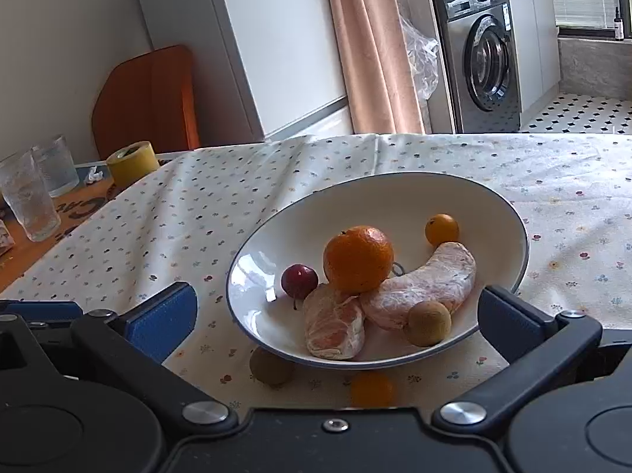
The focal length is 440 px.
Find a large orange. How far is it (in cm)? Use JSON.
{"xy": [359, 255], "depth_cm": 25.2}
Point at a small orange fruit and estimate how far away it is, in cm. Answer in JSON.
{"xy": [369, 391], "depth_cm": 21.1}
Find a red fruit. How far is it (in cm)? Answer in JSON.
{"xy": [298, 279], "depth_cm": 29.9}
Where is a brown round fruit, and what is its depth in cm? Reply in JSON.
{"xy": [428, 325], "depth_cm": 21.7}
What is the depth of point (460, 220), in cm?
32.3
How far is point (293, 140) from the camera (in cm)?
62.6
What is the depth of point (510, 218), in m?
0.284
